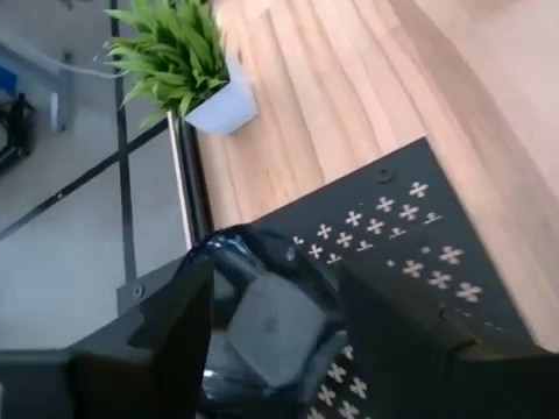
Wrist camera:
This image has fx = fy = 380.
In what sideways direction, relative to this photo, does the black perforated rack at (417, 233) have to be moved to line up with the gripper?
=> left
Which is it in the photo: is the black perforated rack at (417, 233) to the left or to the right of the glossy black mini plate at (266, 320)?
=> right
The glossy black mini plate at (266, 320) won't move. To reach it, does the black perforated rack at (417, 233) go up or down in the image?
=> down
